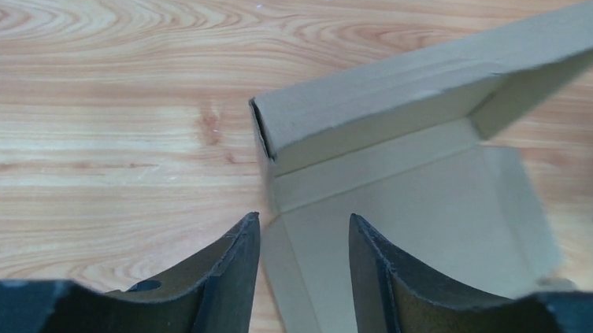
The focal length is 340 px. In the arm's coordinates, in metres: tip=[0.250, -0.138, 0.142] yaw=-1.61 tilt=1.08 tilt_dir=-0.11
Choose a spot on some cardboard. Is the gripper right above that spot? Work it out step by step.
Cardboard: pixel (371, 133)
Going straight down, the gripper lands at: (282, 230)
Error right in the image ≈ 0.062 m
Error up in the image ≈ 0.071 m
Image right, in the arm's axes = (cos(yaw), sin(yaw)) = (cos(-1.61), sin(-1.61)) = (-0.039, -0.999)
Image up, in the arm's axes = (-sin(yaw), cos(yaw)) = (0.999, -0.039)
Move = error right · image right + error up · image up = 0.062 · (-0.039, -0.999) + 0.071 · (0.999, -0.039) = (0.069, -0.065) m
New position = tip + move = (0.250, -0.138) + (0.069, -0.065) = (0.319, -0.203) m
Length of the move = √(0.069² + (-0.065)²) = 0.095 m
Lined up (within 0.02 m)? 0.095 ≥ 0.02, so no
